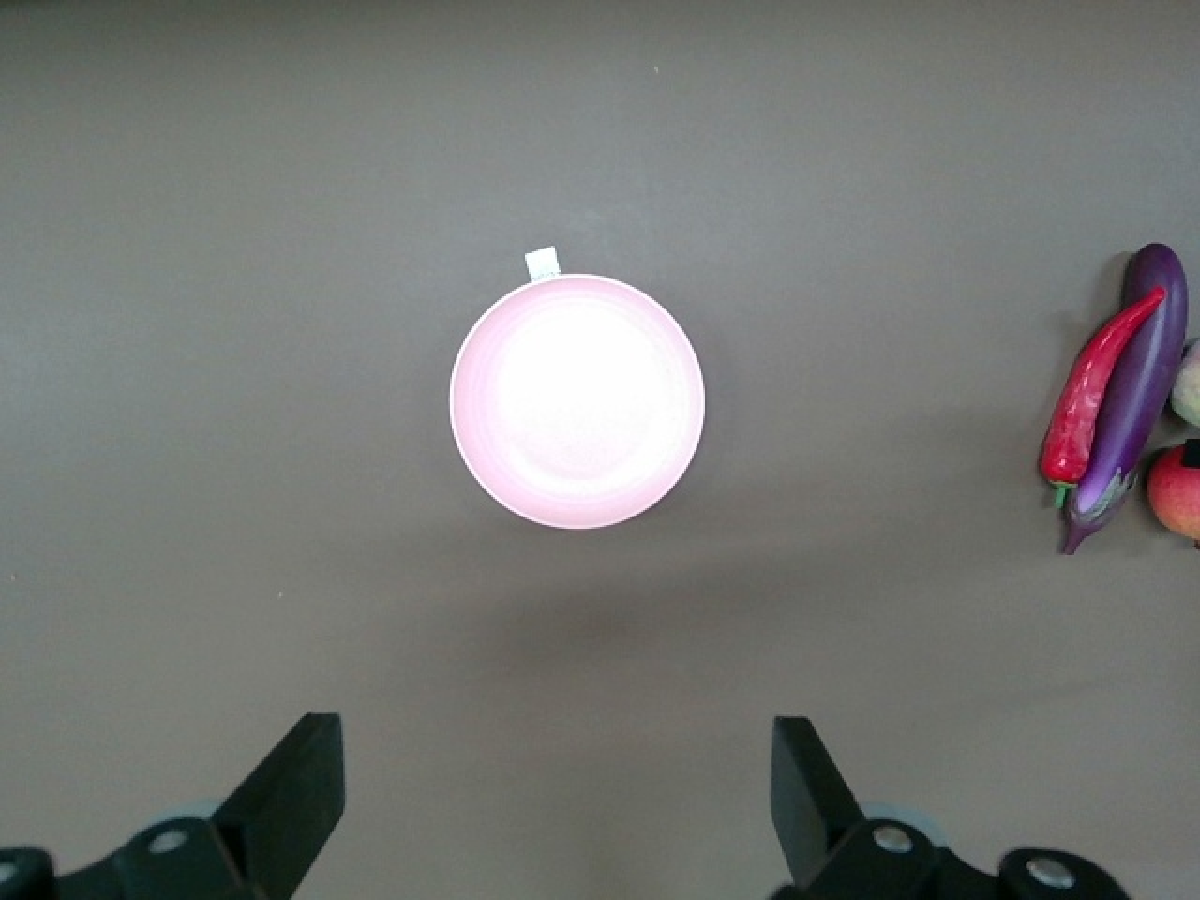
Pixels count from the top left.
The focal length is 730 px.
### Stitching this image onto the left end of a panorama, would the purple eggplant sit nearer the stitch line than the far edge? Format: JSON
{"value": "yes"}

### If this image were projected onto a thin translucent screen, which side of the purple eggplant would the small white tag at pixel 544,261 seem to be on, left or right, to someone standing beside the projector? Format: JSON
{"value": "left"}

